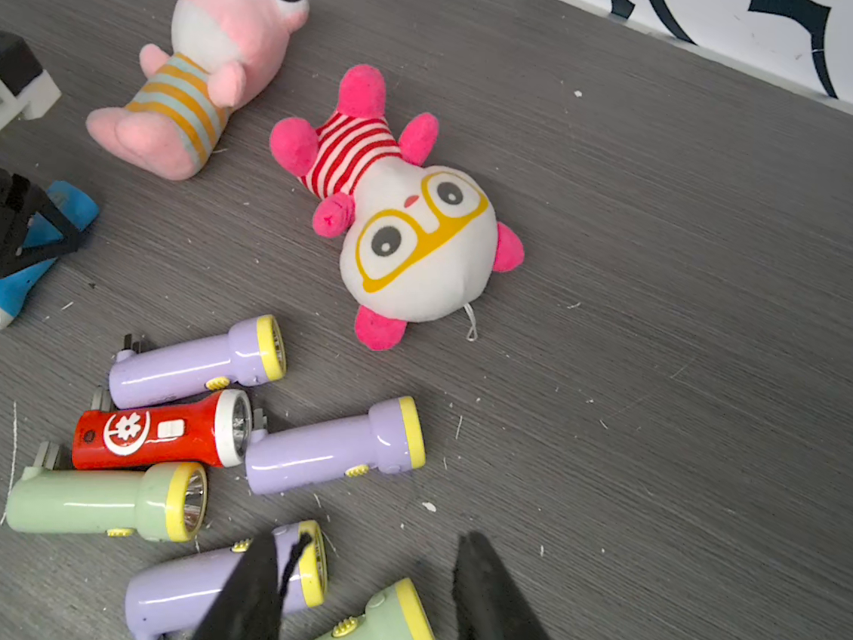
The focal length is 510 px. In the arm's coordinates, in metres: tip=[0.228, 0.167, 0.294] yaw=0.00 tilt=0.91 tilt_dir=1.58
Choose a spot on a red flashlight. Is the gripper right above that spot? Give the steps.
Red flashlight: at (203, 429)
Where the gripper would land: (388, 534)
Offset right in the image ≈ -0.123 m
Offset up in the image ≈ 0.058 m
Image right, in the arm's axes = (cos(yaw), sin(yaw)) = (cos(0.00), sin(0.00)) = (1.000, 0.000)
Image up, in the arm's axes = (-sin(yaw), cos(yaw)) = (0.000, 1.000)
Move = offset right × image right + offset up × image up = -0.123 × (1.000, 0.000) + 0.058 × (0.000, 1.000) = (-0.123, 0.058) m
Target = tip + move = (0.228, 0.167) + (-0.123, 0.058) = (0.105, 0.225) m
Distance to move = √((-0.123)² + 0.058²) = 0.136 m
Lined up (within 0.02 m)? 0.136 ≥ 0.02, so no
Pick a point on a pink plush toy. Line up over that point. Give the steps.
Pink plush toy: at (233, 21)
Where the gripper would land: (388, 534)
Offset right in the image ≈ -0.126 m
Offset up in the image ≈ 0.346 m
Image right, in the arm's axes = (cos(yaw), sin(yaw)) = (cos(0.00), sin(0.00)) = (1.000, 0.000)
Image up, in the arm's axes = (-sin(yaw), cos(yaw)) = (0.000, 1.000)
Move = offset right × image right + offset up × image up = -0.126 × (1.000, 0.000) + 0.346 × (0.000, 1.000) = (-0.126, 0.346) m
Target = tip + move = (0.228, 0.167) + (-0.126, 0.346) = (0.102, 0.513) m
Distance to move = √((-0.126)² + 0.346²) = 0.368 m
Lined up to begin with (within 0.02 m)? 0.368 ≥ 0.02, so no
